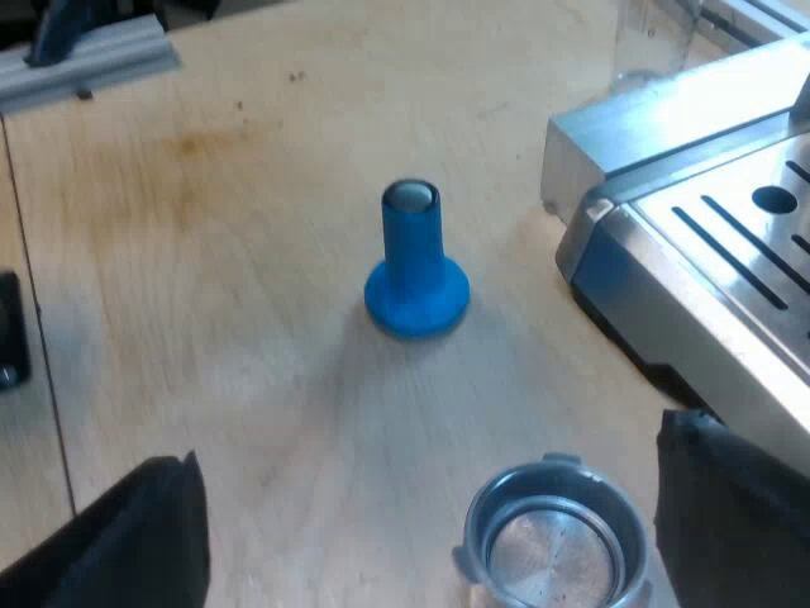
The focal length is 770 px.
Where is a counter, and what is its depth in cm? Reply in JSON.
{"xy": [228, 317], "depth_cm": 37.8}
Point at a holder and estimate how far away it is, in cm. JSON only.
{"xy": [554, 531], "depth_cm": 28.0}
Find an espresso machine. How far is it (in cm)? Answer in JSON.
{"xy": [709, 279], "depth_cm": 30.5}
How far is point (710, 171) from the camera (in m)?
0.348
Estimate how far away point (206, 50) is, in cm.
54.6
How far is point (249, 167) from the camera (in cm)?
45.6
